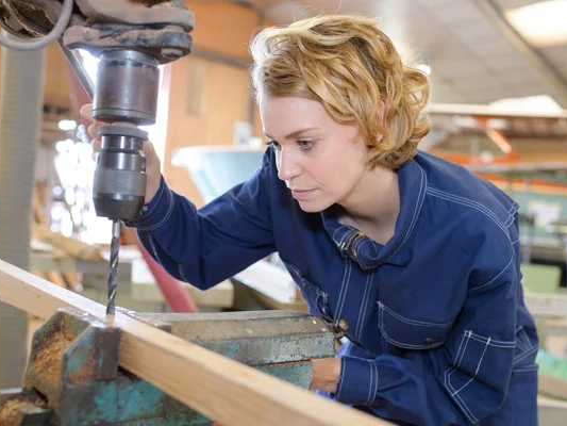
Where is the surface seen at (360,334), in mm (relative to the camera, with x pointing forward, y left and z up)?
(1111, -146, -232)

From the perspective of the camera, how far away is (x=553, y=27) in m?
6.08

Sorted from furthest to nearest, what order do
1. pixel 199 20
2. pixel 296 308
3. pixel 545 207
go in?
1. pixel 199 20
2. pixel 545 207
3. pixel 296 308

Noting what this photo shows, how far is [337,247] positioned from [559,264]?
5.21m

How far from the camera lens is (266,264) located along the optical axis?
2.48 metres

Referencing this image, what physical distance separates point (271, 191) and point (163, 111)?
19.4 feet

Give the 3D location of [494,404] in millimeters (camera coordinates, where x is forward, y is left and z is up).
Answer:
(1000, -360, -326)

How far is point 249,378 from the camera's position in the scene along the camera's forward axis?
1.63 feet

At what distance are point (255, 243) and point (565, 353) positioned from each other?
3158mm

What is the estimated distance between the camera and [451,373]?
3.32 feet

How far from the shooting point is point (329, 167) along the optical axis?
96 centimetres

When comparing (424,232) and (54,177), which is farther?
(54,177)

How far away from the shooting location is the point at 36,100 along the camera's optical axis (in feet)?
5.07

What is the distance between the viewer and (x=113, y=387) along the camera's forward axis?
0.60 meters

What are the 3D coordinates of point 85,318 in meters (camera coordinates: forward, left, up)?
(0.64, 0.22, -0.12)

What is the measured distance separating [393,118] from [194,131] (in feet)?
20.3

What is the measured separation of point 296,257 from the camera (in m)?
1.19

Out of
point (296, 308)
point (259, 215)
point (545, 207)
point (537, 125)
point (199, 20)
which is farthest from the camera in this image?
point (199, 20)

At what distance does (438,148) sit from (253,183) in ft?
15.3

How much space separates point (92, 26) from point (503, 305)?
75cm

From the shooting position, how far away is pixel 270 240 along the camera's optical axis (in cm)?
127

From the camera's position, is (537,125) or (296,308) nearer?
(296,308)

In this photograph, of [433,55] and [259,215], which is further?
[433,55]
